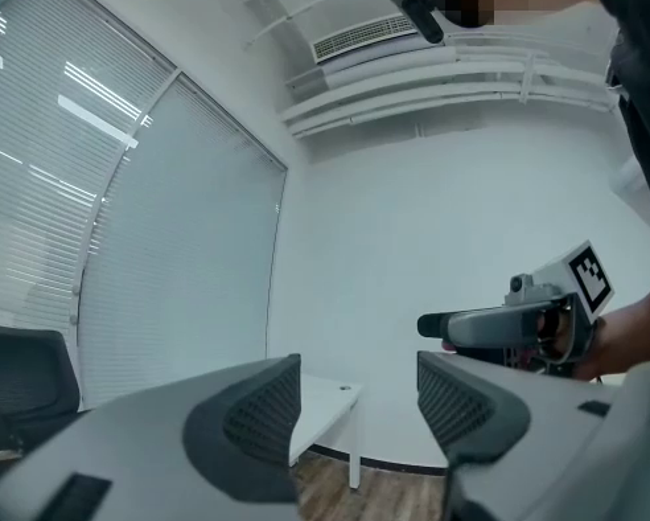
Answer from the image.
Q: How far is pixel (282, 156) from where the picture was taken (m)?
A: I'd estimate 1.519 metres.
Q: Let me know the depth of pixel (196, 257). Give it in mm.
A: About 971 millimetres.
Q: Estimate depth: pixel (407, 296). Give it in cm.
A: Depth: 115.2 centimetres.
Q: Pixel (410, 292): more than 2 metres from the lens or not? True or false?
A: false
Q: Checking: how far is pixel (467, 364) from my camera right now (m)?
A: It's roughly 0.061 metres from the lens.
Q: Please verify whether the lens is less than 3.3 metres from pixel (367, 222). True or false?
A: true
